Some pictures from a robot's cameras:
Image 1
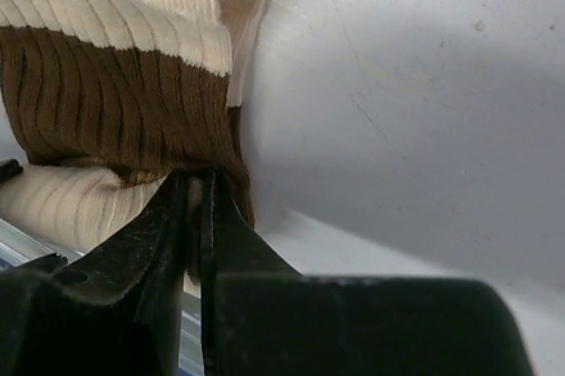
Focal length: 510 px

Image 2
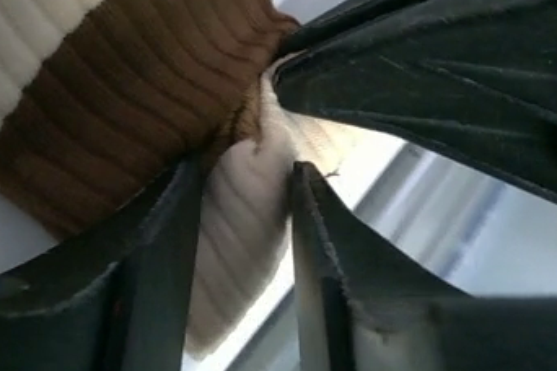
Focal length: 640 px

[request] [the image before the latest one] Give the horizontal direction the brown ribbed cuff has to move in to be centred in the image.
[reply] Right.
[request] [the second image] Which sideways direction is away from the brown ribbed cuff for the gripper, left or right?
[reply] Right.
